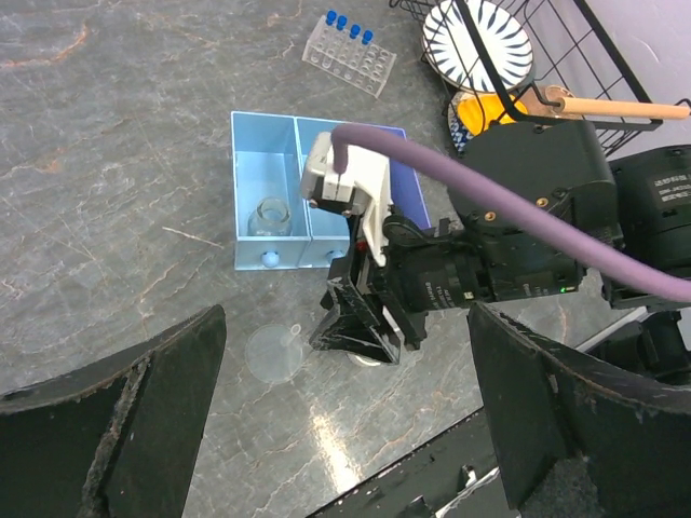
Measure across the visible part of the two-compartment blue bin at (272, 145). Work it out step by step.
Actual span ≈ 18.0 cm
Edge pixels: (288, 117), (293, 268)
Apparent span = √((293 − 288)² + (268 − 117)²) = 151 px
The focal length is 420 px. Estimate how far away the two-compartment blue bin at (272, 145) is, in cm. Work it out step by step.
Depth = focal length × actual span / apparent span = 420 × 18.0 / 151 = 50.1 cm
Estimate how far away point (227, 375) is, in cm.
42.7
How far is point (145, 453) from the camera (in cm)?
9.2
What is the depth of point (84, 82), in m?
0.51
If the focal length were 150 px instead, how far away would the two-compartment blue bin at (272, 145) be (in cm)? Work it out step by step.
Depth = focal length × actual span / apparent span = 150 × 18.0 / 151 = 17.9 cm
